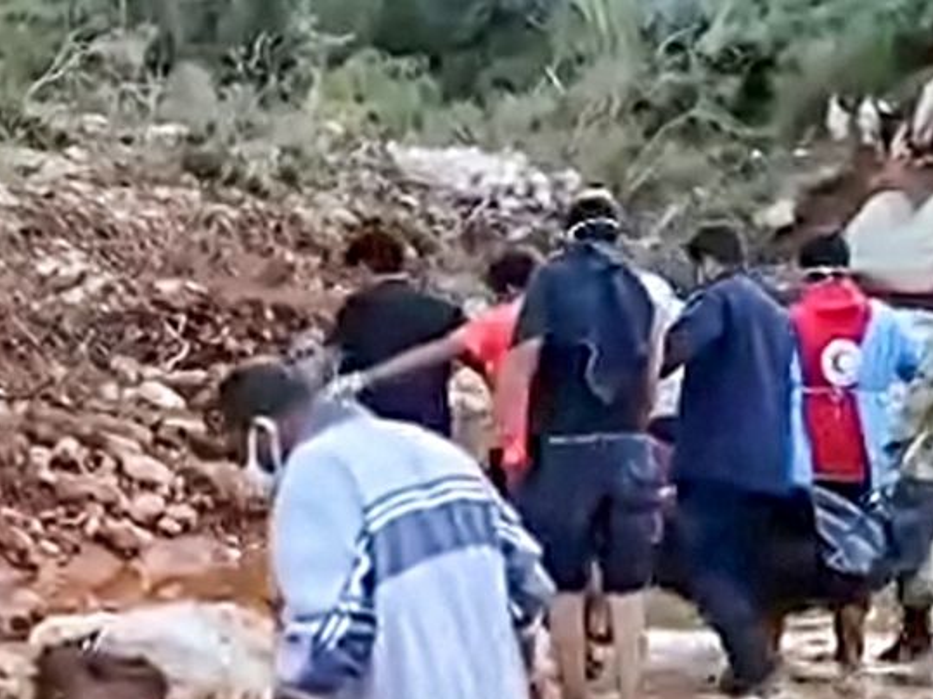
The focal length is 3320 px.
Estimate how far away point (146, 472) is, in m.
15.53
